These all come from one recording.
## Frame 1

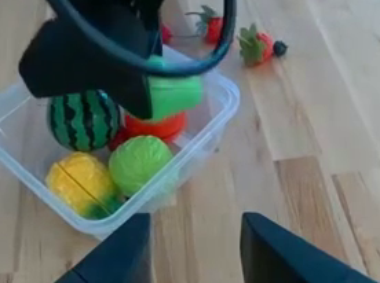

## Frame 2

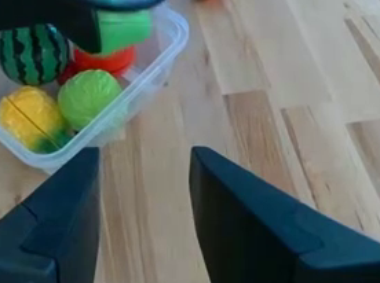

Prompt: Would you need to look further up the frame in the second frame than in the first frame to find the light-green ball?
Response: yes

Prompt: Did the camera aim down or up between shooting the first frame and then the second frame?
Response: down

